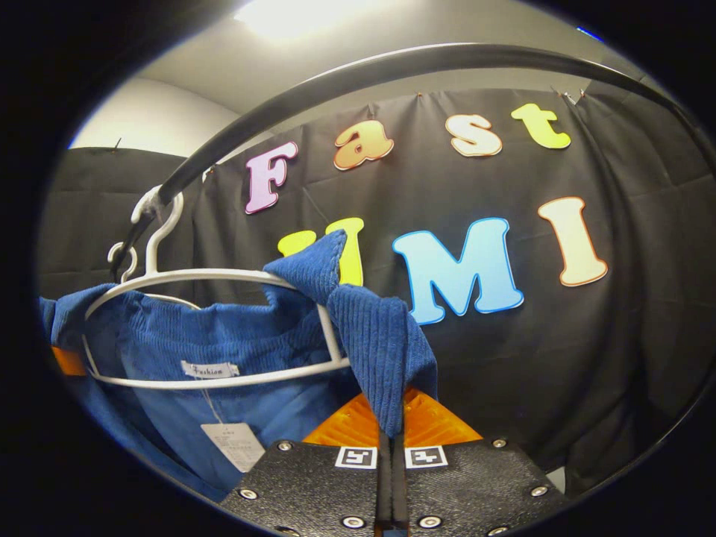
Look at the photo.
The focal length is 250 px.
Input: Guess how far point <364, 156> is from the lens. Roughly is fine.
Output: 77cm
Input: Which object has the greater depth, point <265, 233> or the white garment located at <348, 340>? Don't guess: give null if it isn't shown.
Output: null
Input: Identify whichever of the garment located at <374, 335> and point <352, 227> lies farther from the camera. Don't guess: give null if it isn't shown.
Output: point <352, 227>
